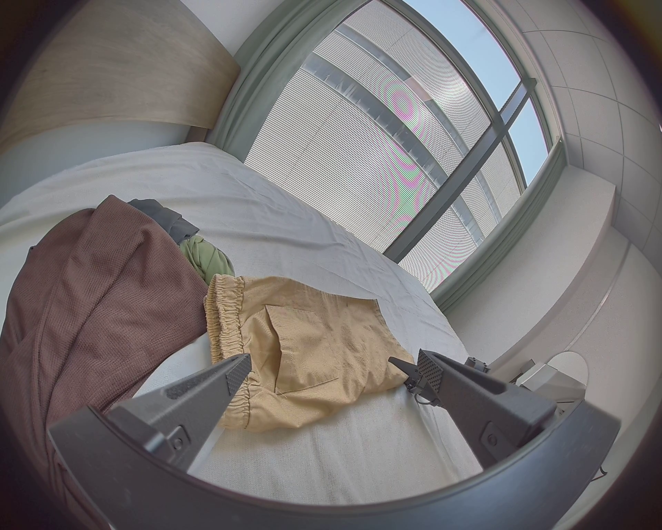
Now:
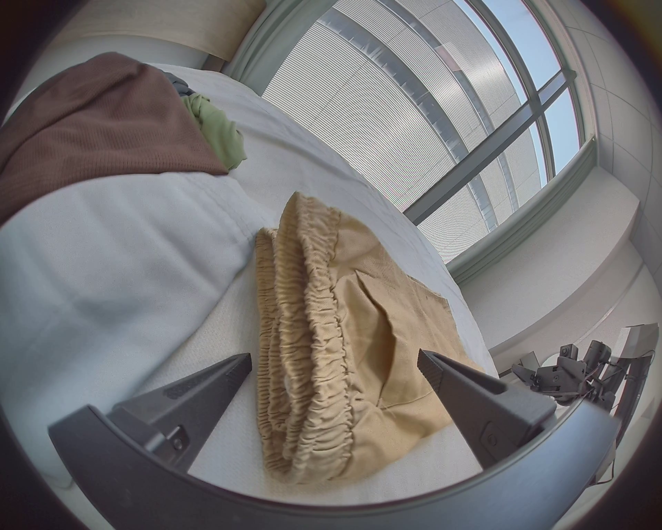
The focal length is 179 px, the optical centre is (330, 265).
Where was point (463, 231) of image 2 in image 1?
[450, 246]
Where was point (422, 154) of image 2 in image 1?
[401, 182]
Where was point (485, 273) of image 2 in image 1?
[477, 283]
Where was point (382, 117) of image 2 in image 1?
[360, 154]
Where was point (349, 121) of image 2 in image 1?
[330, 162]
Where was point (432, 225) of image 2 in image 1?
[419, 246]
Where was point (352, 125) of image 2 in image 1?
[333, 165]
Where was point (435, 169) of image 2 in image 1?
[416, 194]
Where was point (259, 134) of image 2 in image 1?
[248, 217]
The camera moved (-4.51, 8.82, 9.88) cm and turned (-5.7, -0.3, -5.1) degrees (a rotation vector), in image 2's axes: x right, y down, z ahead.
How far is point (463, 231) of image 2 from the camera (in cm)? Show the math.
Match in image 1: (450, 246)
Lens distortion: too large to triangulate
Depth by eye ≈ 142.3 cm
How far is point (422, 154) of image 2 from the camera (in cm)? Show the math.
Match in image 1: (401, 182)
Lens distortion: too large to triangulate
Depth by eye ≈ 104.1 cm
